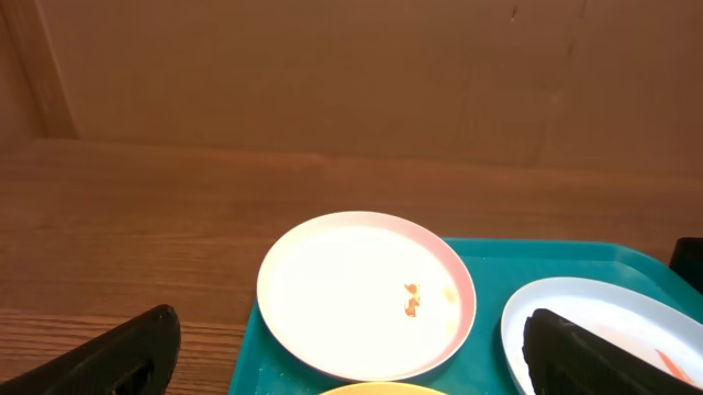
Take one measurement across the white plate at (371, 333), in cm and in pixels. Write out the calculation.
True span: about 18.3 cm
Opposite edges: (257, 296), (475, 296)
Apparent span = 475 - 257 = 218 px
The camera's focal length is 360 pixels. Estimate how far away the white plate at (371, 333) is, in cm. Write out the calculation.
Depth = focal length * true span / apparent span = 360 * 18.3 / 218 = 30.2 cm
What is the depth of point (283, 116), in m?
0.592
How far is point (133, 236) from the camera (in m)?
0.393
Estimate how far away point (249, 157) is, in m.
0.586
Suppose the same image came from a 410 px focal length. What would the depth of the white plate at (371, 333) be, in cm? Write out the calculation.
Depth = focal length * true span / apparent span = 410 * 18.3 / 218 = 34.4 cm
